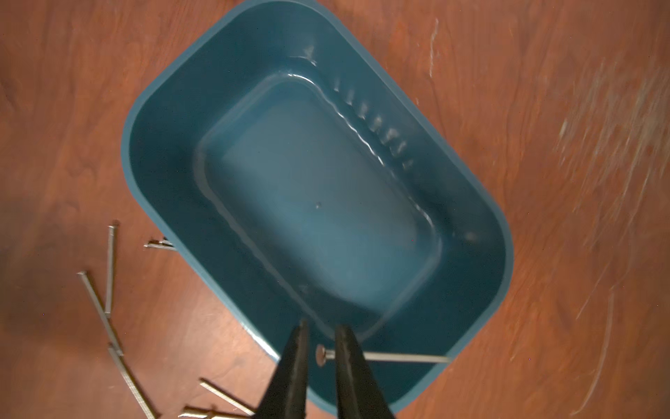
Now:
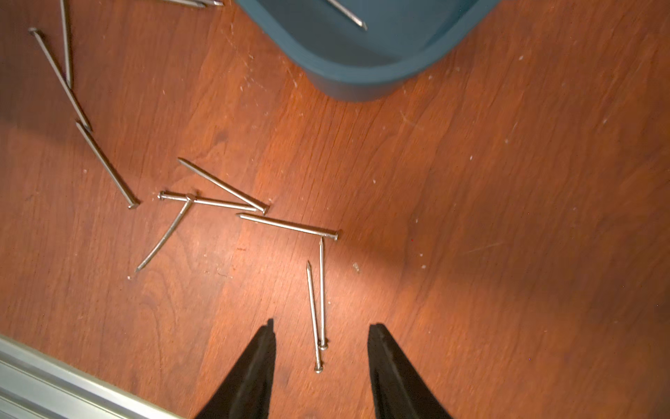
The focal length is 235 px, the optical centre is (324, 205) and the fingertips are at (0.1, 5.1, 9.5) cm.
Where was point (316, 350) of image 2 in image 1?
out of view
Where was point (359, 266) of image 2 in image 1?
out of view
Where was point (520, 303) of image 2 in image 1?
out of view
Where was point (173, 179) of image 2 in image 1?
[193, 395]
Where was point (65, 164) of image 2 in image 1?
[92, 381]
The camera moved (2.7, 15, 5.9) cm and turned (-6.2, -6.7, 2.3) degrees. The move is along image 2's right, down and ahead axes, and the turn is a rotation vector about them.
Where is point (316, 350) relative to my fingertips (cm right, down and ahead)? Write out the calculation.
Same point in image 1: out of view, so can't triangulate
Depth ~ 17.2 cm
Right of the camera ~ -0.6 cm
Down from the camera ~ 9.9 cm
From the fingertips = (right, down, depth) - fingertips = (-0.6, 9.9, 17.2) - (0.1, 5.1, 9.5) = (-0.7, 4.8, 7.7) cm
Would closing now pinch that exact spot? no
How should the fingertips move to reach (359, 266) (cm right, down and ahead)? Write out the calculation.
Same point in image 1: out of view, so can't triangulate
Depth ~ 16.6 cm
Right of the camera ~ 2.5 cm
Down from the camera ~ 4.0 cm
From the fingertips = (right, down, depth) - fingertips = (2.5, 4.0, 16.6) - (0.1, 5.1, 9.5) = (2.4, -1.1, 7.1) cm
Would closing now pinch that exact spot? no
